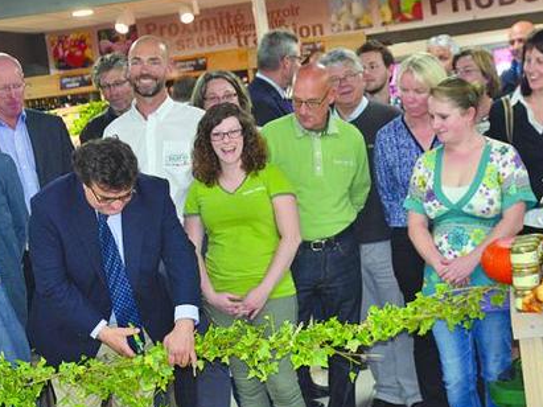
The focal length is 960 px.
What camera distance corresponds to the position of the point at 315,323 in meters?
4.29

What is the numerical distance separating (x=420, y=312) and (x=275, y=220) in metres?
0.75

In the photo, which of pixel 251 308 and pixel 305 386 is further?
pixel 305 386

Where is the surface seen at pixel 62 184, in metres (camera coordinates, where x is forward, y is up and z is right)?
(3.81, 0.08, -0.81)

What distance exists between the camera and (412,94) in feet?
14.0

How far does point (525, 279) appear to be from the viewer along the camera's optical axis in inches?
124

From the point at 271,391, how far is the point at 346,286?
0.63 meters

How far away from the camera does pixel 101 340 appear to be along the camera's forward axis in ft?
12.4

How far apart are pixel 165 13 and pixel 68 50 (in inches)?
62.5

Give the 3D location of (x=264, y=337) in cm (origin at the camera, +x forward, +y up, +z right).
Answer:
(400, -55, -3)

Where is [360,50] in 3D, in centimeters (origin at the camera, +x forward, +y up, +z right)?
(595, 95, 55)

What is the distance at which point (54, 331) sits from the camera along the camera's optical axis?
12.6 ft

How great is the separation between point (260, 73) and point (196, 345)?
200cm

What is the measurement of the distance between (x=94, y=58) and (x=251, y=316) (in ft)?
34.4

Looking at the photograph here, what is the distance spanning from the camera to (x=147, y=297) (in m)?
3.86

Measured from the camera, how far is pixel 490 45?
38.8 ft

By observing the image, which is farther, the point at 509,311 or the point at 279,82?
the point at 279,82

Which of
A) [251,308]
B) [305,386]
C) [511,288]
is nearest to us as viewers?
[511,288]

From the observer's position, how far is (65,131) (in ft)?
17.1

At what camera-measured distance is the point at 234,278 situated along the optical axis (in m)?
4.07

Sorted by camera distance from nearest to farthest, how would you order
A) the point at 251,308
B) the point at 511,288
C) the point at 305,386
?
1. the point at 511,288
2. the point at 251,308
3. the point at 305,386

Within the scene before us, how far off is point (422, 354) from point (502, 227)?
0.93 m

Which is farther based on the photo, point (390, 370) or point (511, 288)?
point (390, 370)
